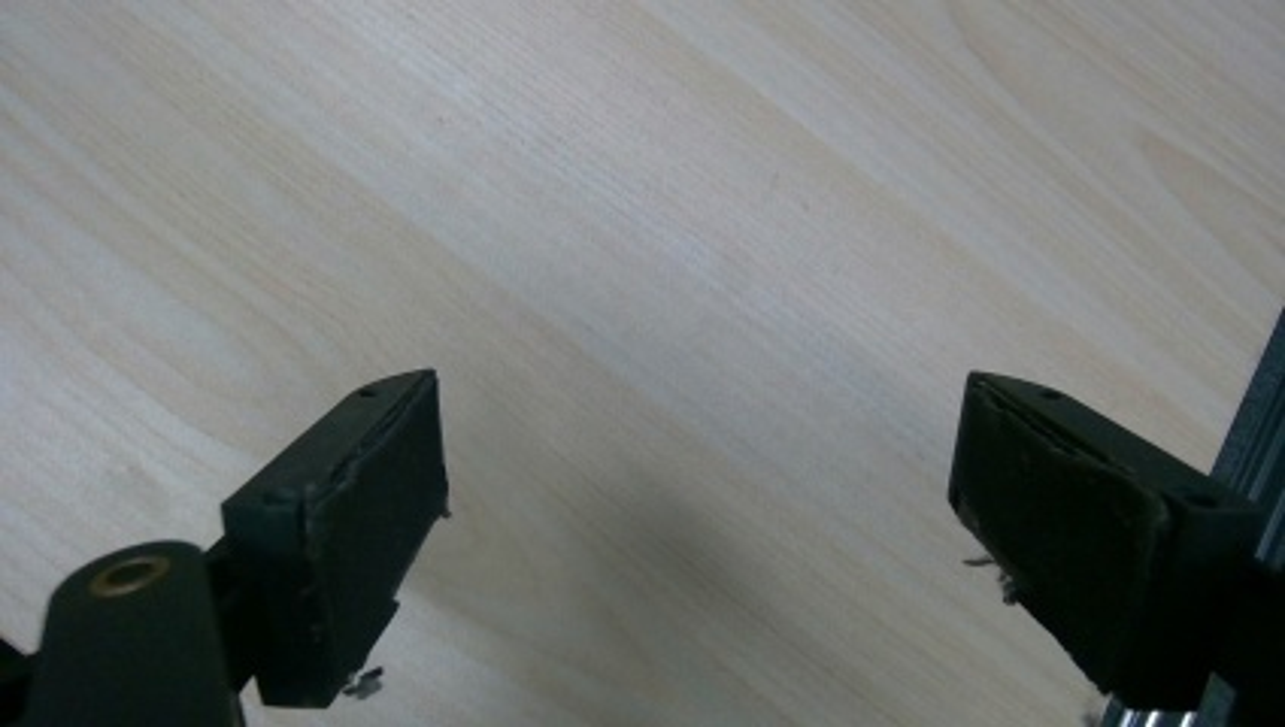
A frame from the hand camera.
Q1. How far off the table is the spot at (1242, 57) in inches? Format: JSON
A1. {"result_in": 0.0}

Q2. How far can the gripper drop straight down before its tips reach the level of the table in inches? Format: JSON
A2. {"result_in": 1.3}

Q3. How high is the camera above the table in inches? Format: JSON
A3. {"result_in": 5.6}

